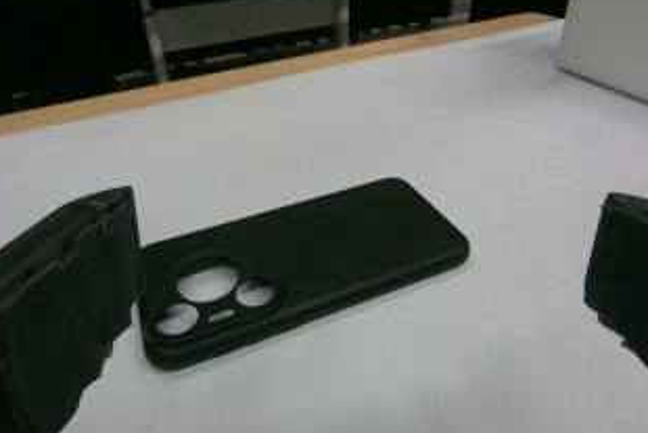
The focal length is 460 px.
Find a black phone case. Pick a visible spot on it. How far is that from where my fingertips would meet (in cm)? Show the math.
Where the fingertips would meet: pixel (360, 221), depth ≈ 11.4 cm
Black phone case: pixel (354, 243), depth ≈ 23.7 cm
Ahead = object depth − fingertip depth = 23.7 − 11.4 = 12.3 cm
Right of the fingertips ≈ 0.7 cm
Down from the fingertips ≈ 2.0 cm
Distance = √(ahead² + right² + down²) = √(12.3² + 0.7² + 2.0²) = 12.5 cm
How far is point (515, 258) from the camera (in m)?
0.239
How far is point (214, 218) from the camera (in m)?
0.271
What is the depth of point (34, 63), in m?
1.636
